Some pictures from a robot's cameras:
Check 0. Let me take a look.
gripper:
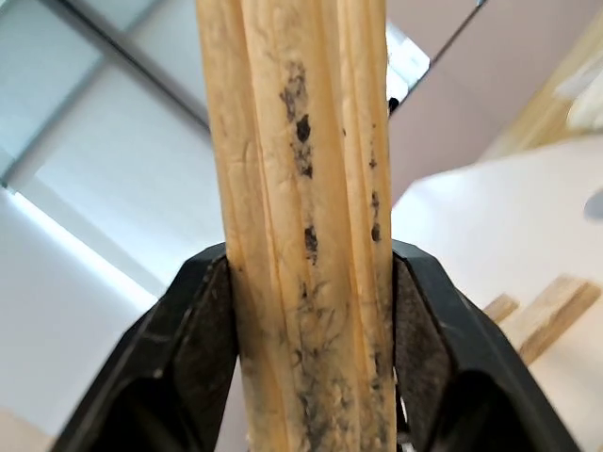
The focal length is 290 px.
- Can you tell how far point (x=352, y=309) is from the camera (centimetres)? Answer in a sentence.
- Point (x=352, y=309) sits about 7.2 cm away.
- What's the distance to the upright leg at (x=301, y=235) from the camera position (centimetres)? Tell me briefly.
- Maybe 6.9 cm.
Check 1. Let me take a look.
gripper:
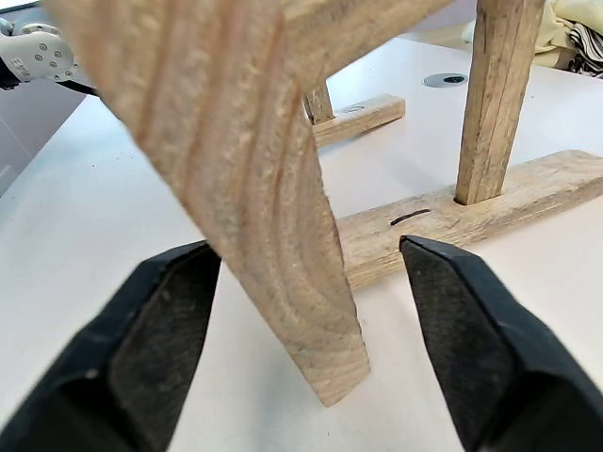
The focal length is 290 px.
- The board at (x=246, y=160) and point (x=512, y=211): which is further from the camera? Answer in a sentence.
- I think point (x=512, y=211).
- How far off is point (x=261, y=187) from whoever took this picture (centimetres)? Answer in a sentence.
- The depth is 6.5 cm.
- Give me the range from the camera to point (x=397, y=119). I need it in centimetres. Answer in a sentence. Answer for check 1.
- That's 32.7 cm.
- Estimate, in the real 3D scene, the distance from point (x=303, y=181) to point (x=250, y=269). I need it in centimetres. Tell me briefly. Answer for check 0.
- 2.6 cm
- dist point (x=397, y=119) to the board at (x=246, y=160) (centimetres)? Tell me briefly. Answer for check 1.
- approx 31.1 cm
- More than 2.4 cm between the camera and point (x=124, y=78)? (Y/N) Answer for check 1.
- Y.
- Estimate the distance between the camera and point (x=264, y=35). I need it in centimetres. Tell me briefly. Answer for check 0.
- Around 6.7 cm.
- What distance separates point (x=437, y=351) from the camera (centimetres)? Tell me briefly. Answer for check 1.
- Around 7.5 cm.
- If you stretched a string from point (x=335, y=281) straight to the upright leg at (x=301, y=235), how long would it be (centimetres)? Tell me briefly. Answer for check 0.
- Just about 1.4 cm.
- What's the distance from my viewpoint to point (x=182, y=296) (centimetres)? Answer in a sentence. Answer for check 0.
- I'd estimate 6.2 cm.
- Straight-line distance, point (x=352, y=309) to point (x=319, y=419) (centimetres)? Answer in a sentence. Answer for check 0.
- I'd say 3.1 cm.
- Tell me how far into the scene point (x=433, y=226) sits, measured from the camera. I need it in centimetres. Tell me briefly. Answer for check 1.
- Roughly 16.6 cm.
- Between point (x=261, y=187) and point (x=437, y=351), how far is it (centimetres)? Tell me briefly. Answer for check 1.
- Around 6.1 cm, point to point.
